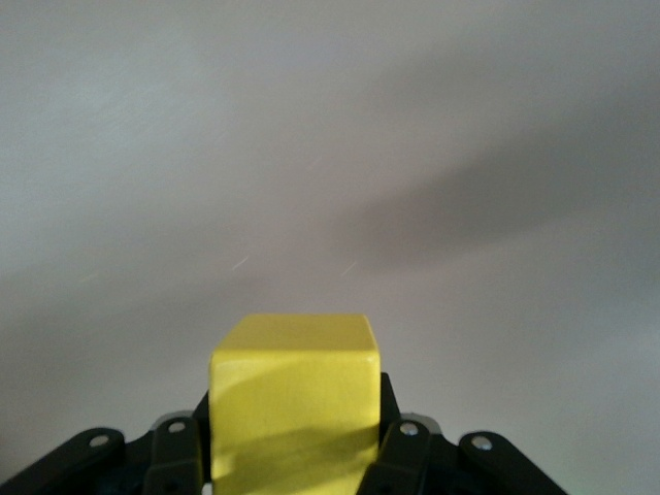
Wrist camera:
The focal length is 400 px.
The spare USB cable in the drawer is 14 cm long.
how far is it the point at (51,218) to the block near (296,396)
(Unit: mm) Number only. -> 294
Give me the depth of the point at (25,393). (Unit: mm) Number only. -> 385
Determine whether the block near (296,396) is positioned at a distance of less than 50 millimetres from the camera. (Y/N) -> N
Find the depth of the point at (122,242). (Unit: mm) Number only. -> 321
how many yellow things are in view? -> just one
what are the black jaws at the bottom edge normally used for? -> They're for gripping and holding objects.
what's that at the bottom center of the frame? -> It's a yellow block with slightly rounded edges.
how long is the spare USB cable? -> 14 cm
